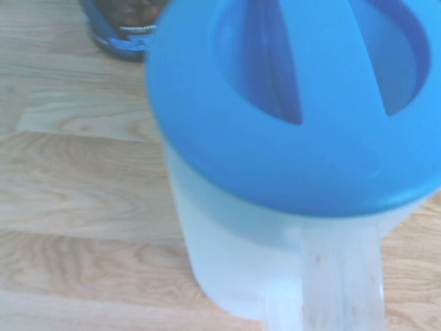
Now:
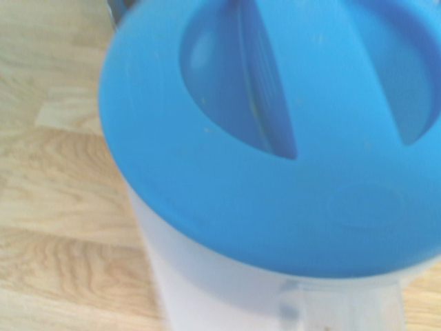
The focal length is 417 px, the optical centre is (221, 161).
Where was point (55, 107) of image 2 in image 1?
[36, 112]
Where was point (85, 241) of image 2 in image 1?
[72, 237]
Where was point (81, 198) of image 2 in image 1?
[66, 197]
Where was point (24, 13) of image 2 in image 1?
[1, 26]
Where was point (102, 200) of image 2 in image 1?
[87, 197]
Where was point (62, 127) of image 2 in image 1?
[44, 131]
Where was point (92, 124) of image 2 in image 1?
[73, 126]
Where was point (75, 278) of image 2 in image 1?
[65, 273]
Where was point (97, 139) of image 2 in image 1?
[79, 140]
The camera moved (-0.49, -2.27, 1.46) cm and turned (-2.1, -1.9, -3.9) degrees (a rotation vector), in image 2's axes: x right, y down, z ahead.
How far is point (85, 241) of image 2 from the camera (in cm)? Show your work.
In image 1: (72, 237)
Lens distortion: small
Corrected for the turn = (72, 237) rotated by (2.1, 1.9, 3.9) degrees = (84, 211)
Shift in y = 211 - 241 = -30 px
Pixels from centre = 211 - 161 = 50 px
Depth = (focal length * move down - pixels from centre * move ahead) / shift = (417 * (-2.27) - 50 * 1.46) / (-30) = (-946.59 - 73) / (-30) = -1019.59 / (-30) = 34.0 cm
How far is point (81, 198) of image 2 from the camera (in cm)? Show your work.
In image 1: (66, 197)
Lens distortion: small
Corrected for the turn = (66, 197) rotated by (2.1, 1.9, 3.9) degrees = (80, 171)
Shift in y = 171 - 198 = -27 px
Pixels from centre = 171 - 161 = 10 px
Depth = (focal length * move down - pixels from centre * move ahead) / shift = (417 * (-2.27) - 10 * 1.46) / (-27) = (-946.59 - 14.6) / (-27) = -961.19 / (-27) = 35.6 cm
